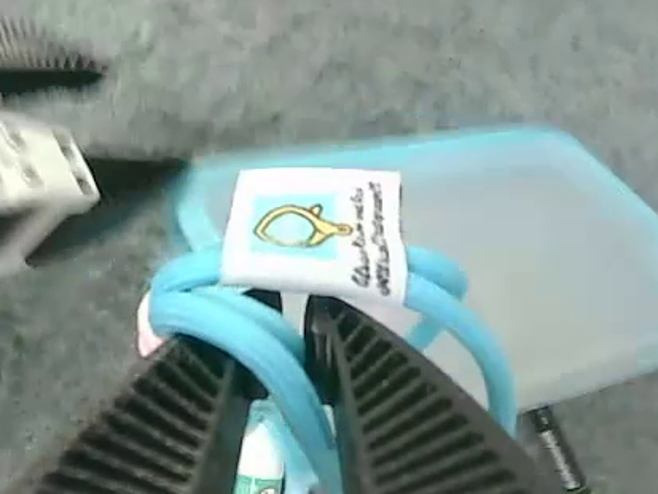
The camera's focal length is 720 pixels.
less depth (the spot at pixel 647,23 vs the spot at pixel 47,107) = The spot at pixel 47,107.
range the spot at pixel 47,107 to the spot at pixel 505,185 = 0.21 m.
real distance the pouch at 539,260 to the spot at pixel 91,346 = 0.20 m.
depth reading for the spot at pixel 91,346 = 0.30 m.
